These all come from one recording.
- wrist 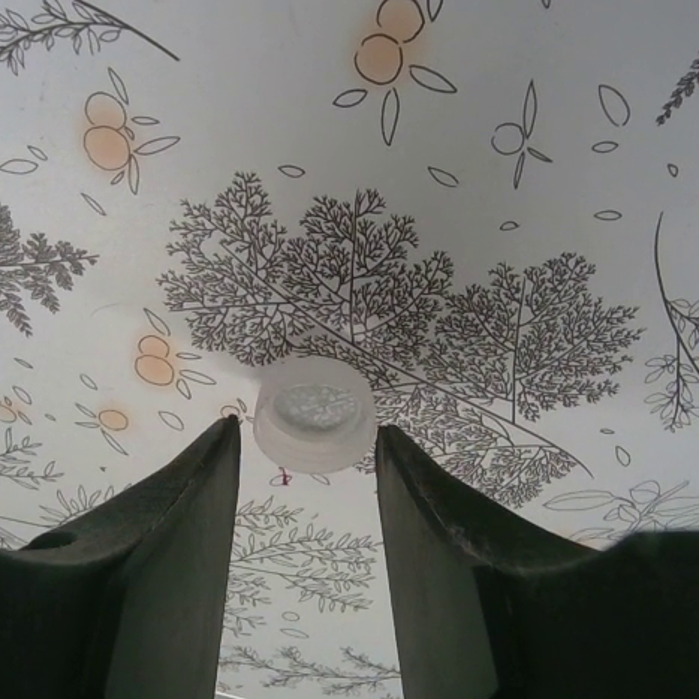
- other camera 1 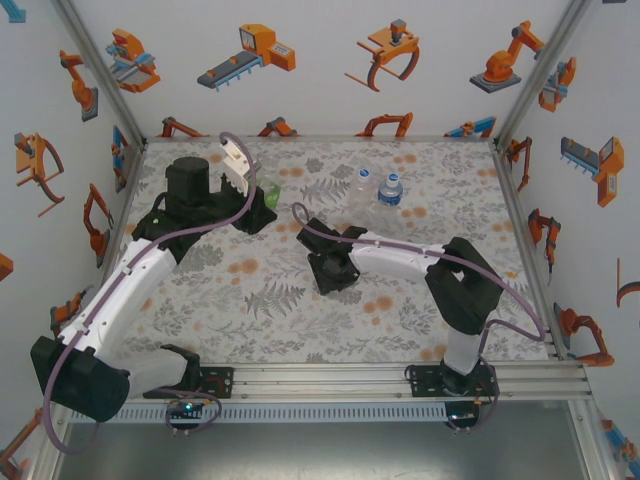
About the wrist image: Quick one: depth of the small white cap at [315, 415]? 0.165 m.
